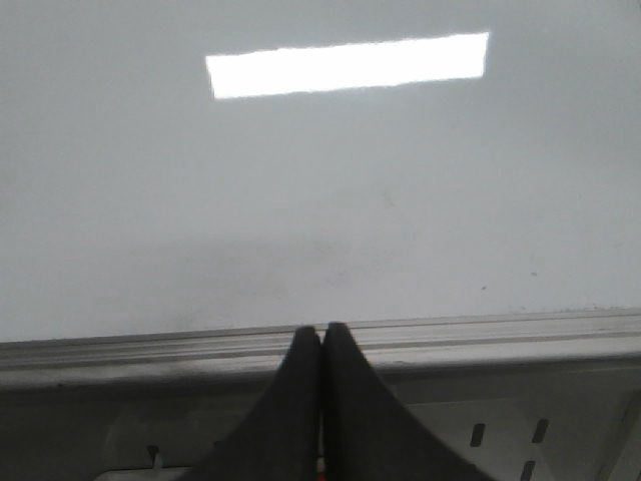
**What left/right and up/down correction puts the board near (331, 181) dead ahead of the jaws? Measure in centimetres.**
0.4 right / 1.4 up

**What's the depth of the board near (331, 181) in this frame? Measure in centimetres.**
22.1

